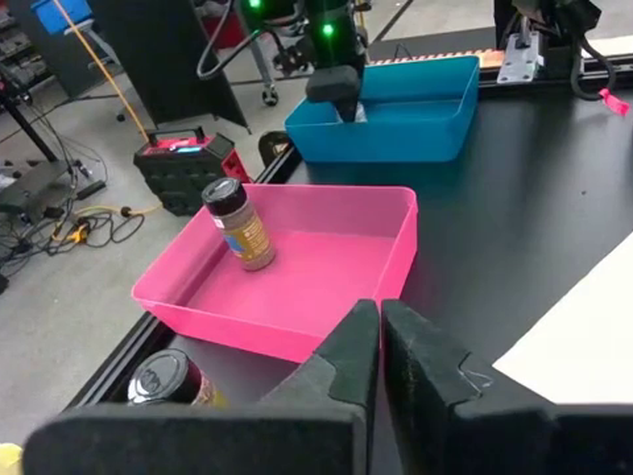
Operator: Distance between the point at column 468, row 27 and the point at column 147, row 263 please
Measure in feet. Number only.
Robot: 8.6
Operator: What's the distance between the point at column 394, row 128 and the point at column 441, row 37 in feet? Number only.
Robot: 9.1
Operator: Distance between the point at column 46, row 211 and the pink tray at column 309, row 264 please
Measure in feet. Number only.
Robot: 9.6
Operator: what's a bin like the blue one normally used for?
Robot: It's normally used to hold and sort small items.
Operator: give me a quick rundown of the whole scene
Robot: A black gripper is over a dark table holding a pink tray with a spice-type jar in it and a blue tray behind that. Another jar with a dark lid sits near the gripper, and a second robot arm with green lights reaches into the blue tray. Beyond the table is a grey floor with cables and equipment on it.
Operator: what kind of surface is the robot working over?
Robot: It's a smooth black tabletop with a dark raised edge.
